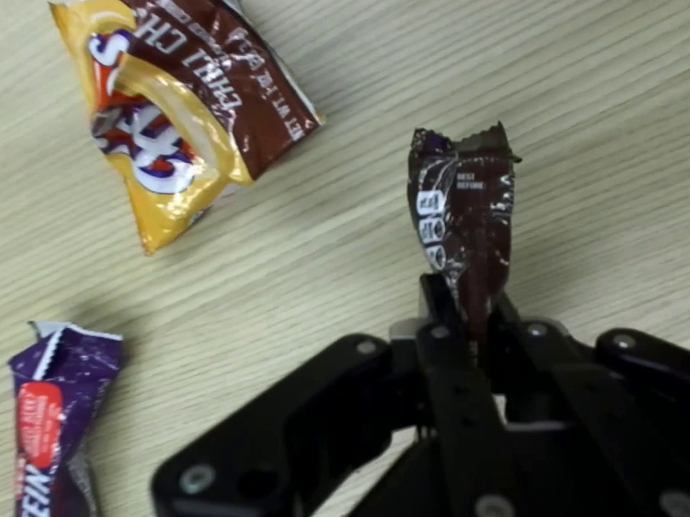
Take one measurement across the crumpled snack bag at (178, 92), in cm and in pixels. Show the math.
True span ~ 8.4 cm
Opposite edges: (90, 132), (272, 50)
Span in the image = sqrt((272 - 90)**2 + (132 - 50)**2) = 200 px
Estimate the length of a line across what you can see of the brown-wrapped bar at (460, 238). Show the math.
True span ~ 2.4 cm
Opposite edges: (418, 238), (511, 238)
Span in the image = 511 - 418 = 93 px
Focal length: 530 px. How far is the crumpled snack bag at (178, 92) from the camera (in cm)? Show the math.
Depth = focal length * true span / span in the image = 530 * 8.4 / 200 = 22.3 cm
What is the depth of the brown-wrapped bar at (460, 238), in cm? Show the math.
Depth = focal length * true span / span in the image = 530 * 2.4 / 93 = 13.7 cm
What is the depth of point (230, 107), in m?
0.21
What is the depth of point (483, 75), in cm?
23.3
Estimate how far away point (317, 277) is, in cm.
24.5
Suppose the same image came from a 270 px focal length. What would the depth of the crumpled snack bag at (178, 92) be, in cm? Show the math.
Depth = focal length * true span / span in the image = 270 * 8.4 / 200 = 11.3 cm
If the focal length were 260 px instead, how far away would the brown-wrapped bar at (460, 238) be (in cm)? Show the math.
Depth = focal length * true span / span in the image = 260 * 2.4 / 93 = 6.7 cm
